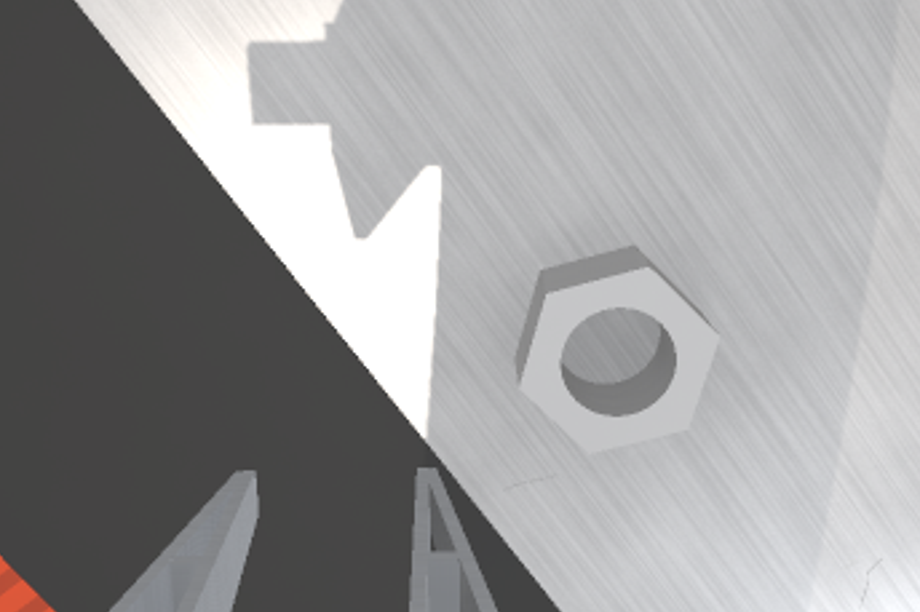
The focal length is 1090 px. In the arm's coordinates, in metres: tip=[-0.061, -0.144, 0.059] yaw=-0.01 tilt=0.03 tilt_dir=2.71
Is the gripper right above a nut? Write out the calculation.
Nut: pixel (627, 399)
Going straight down, the gripper lands at: (380, 315)
Offset right in the image ≈ 0.057 m
Offset up in the image ≈ -0.017 m
Image right, in the arm's axes = (cos(yaw), sin(yaw)) = (cos(-0.01), sin(-0.01)) = (1.000, -0.010)
Image up, in the arm's axes = (-sin(yaw), cos(yaw)) = (0.010, 1.000)
Move = offset right * image right + offset up * image up = 0.057 * (1.000, -0.010) + (-0.017) * (0.010, 1.000) = (0.057, -0.018) m
New position = tip + move = (-0.061, -0.144) + (0.057, -0.018) = (-0.004, -0.162) m
Length of the move = sqrt(0.057^2 + (-0.018)^2) = 0.060 m
Lined up (within 0.02 m)? 0.060 >= 0.02, so no
